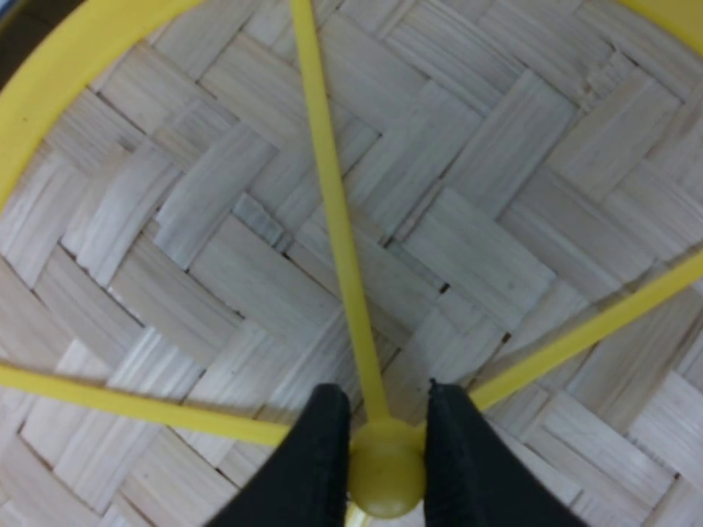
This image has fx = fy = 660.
In this image, the depth of the yellow hub at pixel (385, 469) is roughly 11 centimetres.
In this image, the depth of the spot at pixel (597, 45) is roughly 13 centimetres.
In this image, the depth of the spot at pixel (596, 95) is roughly 13 centimetres.
In this image, the depth of the spot at pixel (108, 474) is roughly 14 centimetres.
In this image, the depth of the spot at pixel (239, 369) is roughly 14 centimetres.
In this image, the depth of the spot at pixel (39, 408) is roughly 14 centimetres.
